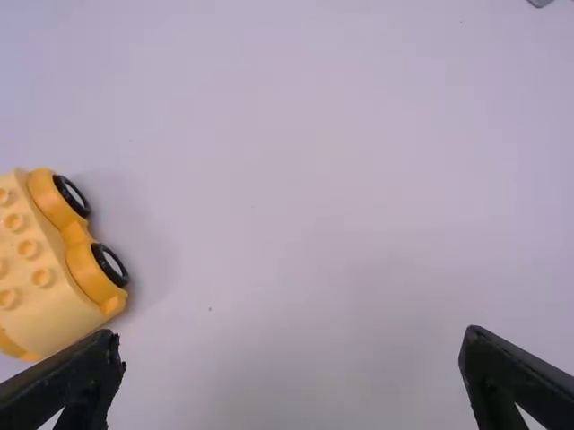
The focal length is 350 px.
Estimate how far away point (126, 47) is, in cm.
24.9
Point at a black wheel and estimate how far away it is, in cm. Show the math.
Pixel: (110, 264)
Edges: (94, 244), (126, 283)
Size in the image = √((126 - 94)² + (283 - 244)²) = 50 px
Physical size ≈ 2.6 cm
Distance = focal length · physical size / size in the image = 350 · 2.6 / 50 = 18.2 cm
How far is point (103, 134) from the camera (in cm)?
22.6
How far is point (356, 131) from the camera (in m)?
0.231
